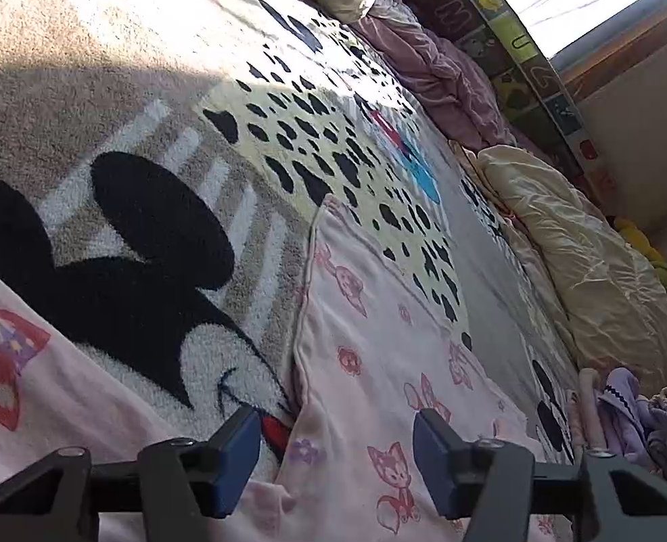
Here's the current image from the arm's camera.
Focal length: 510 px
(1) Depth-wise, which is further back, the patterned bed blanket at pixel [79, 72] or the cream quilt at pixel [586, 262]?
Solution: The cream quilt
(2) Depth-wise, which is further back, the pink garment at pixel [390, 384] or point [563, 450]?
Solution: Point [563, 450]
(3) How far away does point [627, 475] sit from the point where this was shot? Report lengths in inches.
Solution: Around 3.1 in
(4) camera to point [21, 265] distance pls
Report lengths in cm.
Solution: Around 13.5 cm
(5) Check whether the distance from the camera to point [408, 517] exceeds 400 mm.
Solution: No
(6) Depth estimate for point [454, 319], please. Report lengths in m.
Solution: Around 0.438 m
